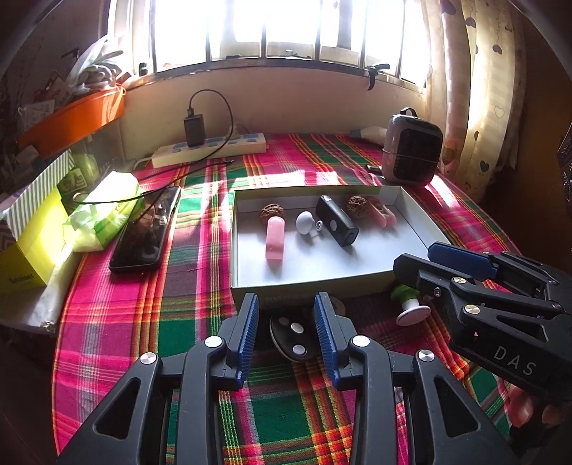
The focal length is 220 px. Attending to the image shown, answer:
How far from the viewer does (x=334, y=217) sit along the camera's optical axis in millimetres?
244

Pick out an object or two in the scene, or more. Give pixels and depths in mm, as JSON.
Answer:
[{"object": "black oval key fob", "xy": [291, 338], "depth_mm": 150}, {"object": "green tissue pack", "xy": [104, 211], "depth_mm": 222}, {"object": "power strip", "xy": [211, 148], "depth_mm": 409}, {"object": "black phone", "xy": [147, 229], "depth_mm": 245}, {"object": "white tray", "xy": [322, 283], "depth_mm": 167}, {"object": "small heater", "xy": [411, 148], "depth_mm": 312}]

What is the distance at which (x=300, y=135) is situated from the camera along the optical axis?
543mm

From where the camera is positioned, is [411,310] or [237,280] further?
[237,280]

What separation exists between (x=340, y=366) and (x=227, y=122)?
22.49 inches

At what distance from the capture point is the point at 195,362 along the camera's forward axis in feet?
0.209

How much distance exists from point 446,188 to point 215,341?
1.746 ft

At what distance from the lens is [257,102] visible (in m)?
0.473

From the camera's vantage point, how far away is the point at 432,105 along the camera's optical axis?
432mm

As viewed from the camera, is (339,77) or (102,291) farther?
(339,77)

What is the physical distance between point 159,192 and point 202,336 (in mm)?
247

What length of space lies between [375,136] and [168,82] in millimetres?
549

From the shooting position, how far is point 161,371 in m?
0.062

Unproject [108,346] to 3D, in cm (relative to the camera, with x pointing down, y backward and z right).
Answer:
(9.8, -14.1, -16.8)

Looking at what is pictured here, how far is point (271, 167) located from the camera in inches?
14.91

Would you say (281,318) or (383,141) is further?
(383,141)

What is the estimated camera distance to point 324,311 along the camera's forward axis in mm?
100

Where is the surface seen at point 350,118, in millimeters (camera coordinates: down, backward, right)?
(-359, -544, 186)
